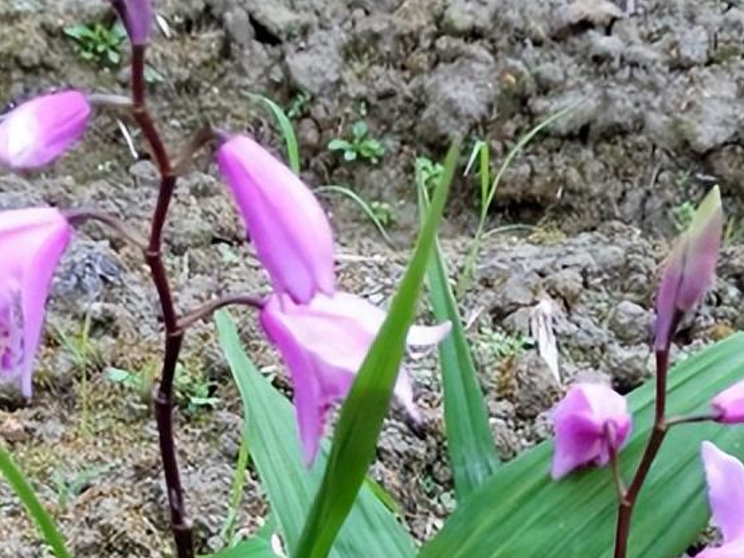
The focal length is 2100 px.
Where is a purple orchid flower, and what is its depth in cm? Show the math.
Pixel: (306, 289)
Edges: (245, 136), (414, 419)
Span in pixels = √((414 − 245)² + (419 − 136)²) = 330 px
Real span ≈ 8.7 cm
Depth = focal length × real span / span in pixels = 2100 × 8.7 / 330 = 55.4 cm
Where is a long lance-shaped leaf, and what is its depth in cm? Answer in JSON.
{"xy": [327, 513], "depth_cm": 57.4}
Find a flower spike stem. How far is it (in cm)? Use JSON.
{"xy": [167, 419], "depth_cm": 56.8}
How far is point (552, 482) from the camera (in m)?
0.639
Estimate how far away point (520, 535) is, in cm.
63.5
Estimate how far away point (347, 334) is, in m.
0.557
